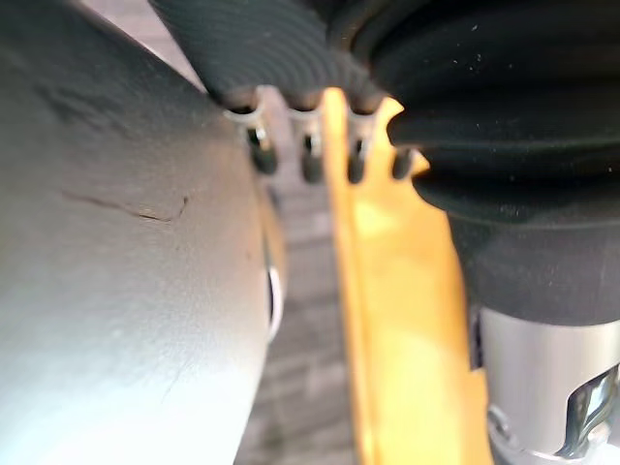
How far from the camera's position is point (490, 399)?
0.08m

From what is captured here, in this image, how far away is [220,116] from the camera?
10.9 centimetres

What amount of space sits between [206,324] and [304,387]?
552mm

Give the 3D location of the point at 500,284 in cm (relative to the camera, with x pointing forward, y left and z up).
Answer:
(6.7, -4.2, -1.0)

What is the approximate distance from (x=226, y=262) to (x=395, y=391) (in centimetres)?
38.4

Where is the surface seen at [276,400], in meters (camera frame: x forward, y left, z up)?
(0.557, 0.080, -0.301)

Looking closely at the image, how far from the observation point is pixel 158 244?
7.0cm

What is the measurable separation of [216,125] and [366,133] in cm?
6.7

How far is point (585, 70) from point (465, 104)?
0.02 metres

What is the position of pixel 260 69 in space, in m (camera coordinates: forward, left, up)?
(0.090, 0.018, 0.053)

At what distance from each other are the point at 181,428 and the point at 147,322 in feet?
0.12

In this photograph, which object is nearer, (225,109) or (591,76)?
(591,76)

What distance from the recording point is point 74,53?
61 mm

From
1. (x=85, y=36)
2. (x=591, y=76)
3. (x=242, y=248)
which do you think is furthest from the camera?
(x=242, y=248)

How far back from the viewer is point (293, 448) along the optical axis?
0.57 m

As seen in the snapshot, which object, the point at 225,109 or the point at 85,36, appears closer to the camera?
the point at 85,36

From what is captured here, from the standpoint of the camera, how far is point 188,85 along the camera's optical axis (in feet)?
0.30

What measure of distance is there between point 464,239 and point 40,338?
8.5 cm

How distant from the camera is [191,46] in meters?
0.08

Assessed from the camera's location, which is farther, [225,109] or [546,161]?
[225,109]

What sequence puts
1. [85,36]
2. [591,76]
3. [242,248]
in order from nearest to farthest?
[591,76] → [85,36] → [242,248]

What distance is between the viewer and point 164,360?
69mm

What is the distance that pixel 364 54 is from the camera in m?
0.07
